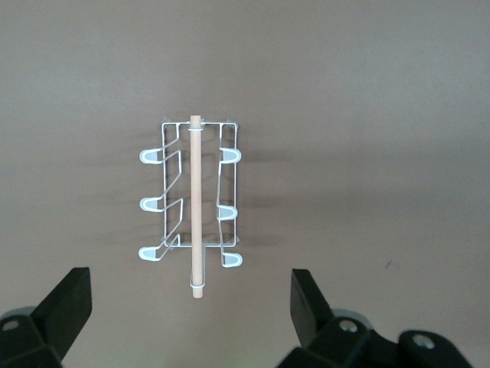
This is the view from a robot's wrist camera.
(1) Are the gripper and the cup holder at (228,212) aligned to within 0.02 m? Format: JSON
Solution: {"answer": false}
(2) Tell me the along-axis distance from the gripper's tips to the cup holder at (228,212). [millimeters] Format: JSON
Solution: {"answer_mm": 304}
